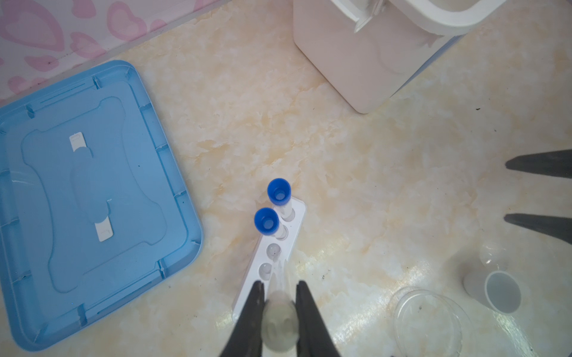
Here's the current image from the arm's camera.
Q: Using depth, how far is point <138, 96> from the tube seen at <279, 323>?
Options: 38.7cm | 83.7cm
A: 38.7cm
Q: Of point <481, 275> and point <138, 96>, which lies nearer to the camera?
Options: point <481, 275> | point <138, 96>
A: point <481, 275>
Q: At what distance from the camera does point <399, 315> appear?
Options: 26.0cm | 55.4cm | 12.2cm
A: 26.0cm
Q: From the camera, how far is the tube seen at <279, 323>?
Options: 7.2cm | 4.4cm
A: 7.2cm
